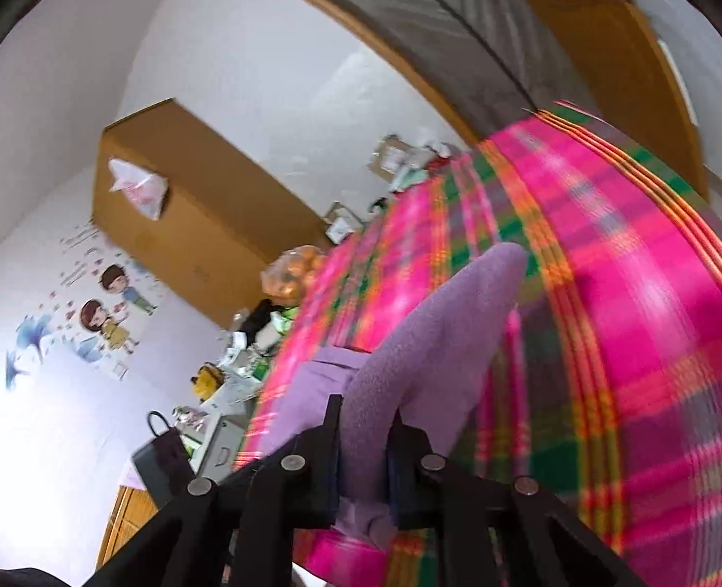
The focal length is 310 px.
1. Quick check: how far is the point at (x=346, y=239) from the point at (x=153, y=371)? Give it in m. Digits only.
1.50
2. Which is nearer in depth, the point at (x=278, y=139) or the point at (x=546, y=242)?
point at (x=546, y=242)
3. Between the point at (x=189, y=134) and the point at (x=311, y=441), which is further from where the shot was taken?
point at (x=189, y=134)
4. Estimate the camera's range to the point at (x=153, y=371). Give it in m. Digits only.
1.50
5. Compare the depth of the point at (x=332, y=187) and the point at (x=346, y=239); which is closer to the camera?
point at (x=346, y=239)
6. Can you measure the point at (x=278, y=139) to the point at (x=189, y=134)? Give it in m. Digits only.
0.53
